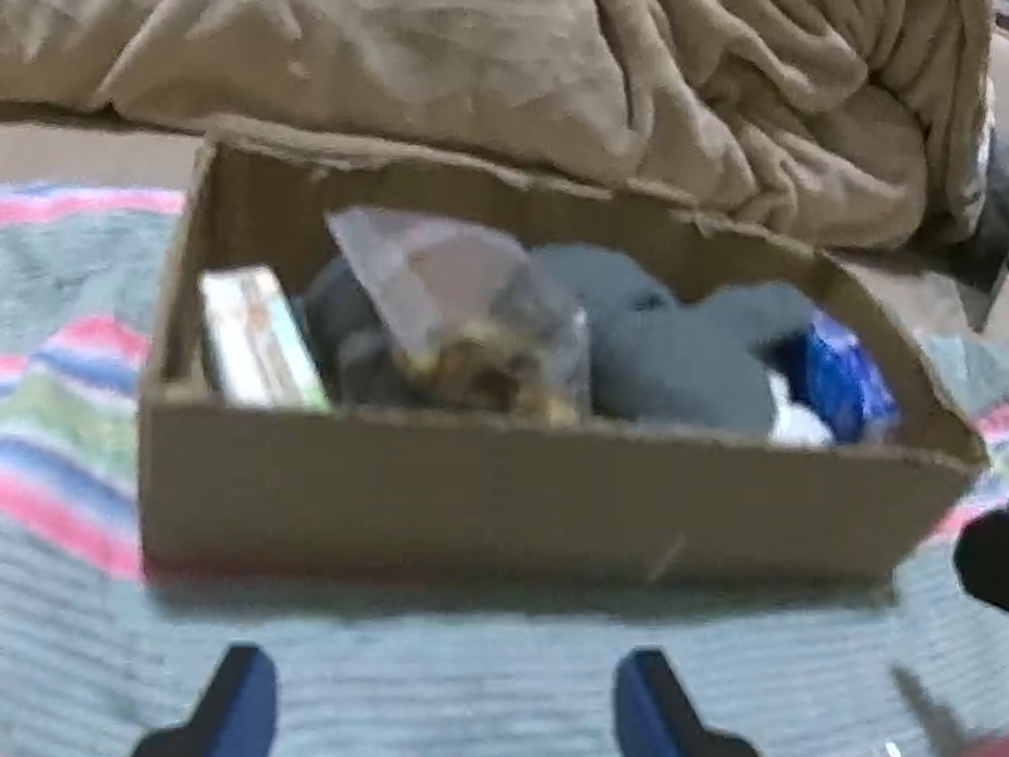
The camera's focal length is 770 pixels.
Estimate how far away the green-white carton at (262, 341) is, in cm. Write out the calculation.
True size ≈ 2.3 cm
Edges: (211, 362), (296, 328)
Size in pixels = √((296 − 211)² + (362 − 328)²) = 92 px
Depth = focal length × true size / size in pixels = 770 × 2.3 / 92 = 19.2 cm
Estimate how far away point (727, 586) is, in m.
0.228
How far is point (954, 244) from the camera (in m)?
0.677
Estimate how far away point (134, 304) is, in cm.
25.2
